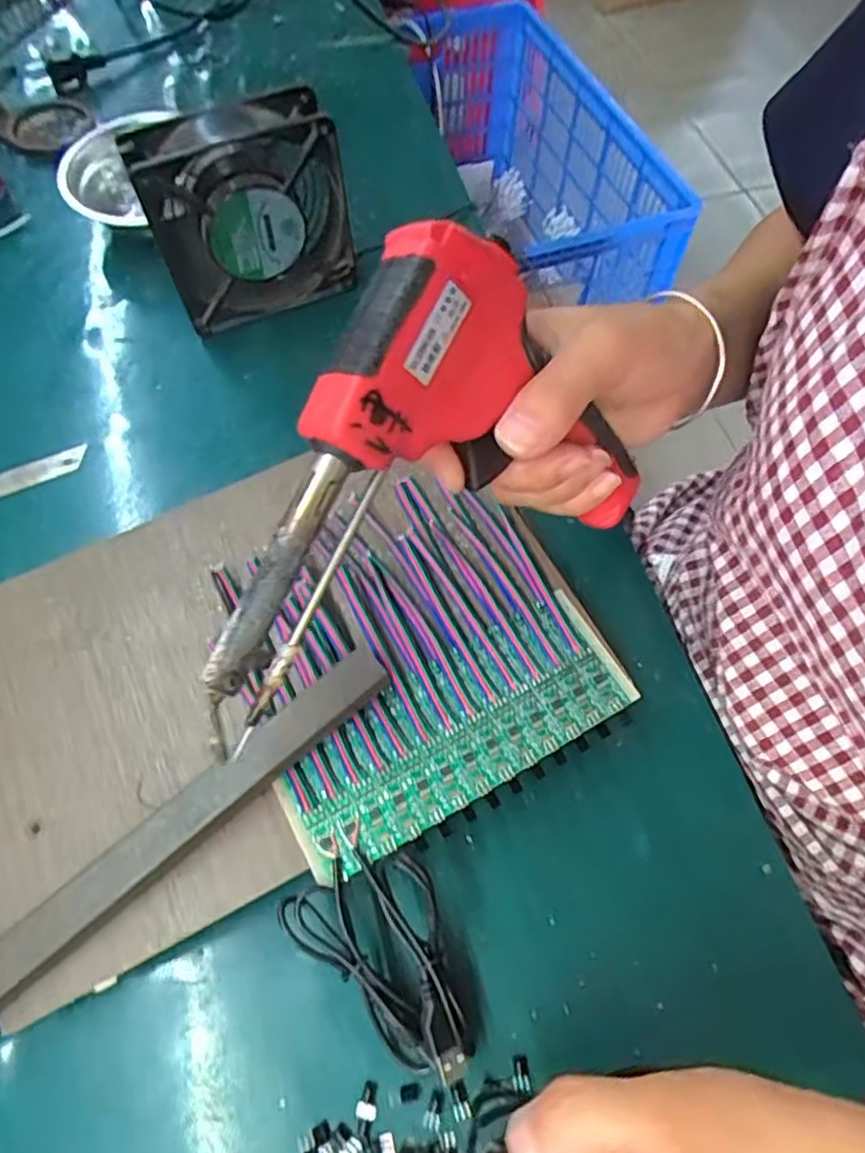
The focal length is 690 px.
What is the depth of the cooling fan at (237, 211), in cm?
45.0
